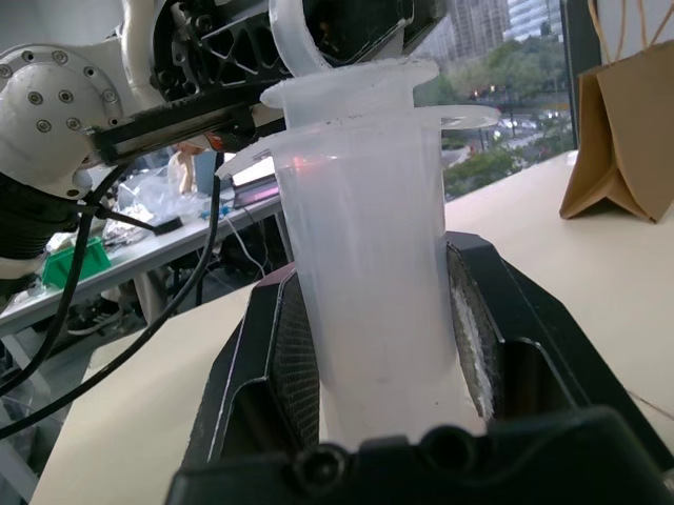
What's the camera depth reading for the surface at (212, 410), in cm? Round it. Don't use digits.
Six centimetres
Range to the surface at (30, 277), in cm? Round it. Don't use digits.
Twenty-six centimetres
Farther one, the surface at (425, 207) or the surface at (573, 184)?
The surface at (573, 184)
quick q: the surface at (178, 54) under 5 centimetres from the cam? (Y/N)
N
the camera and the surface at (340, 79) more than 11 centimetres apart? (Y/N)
N
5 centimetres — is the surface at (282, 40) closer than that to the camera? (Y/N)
N
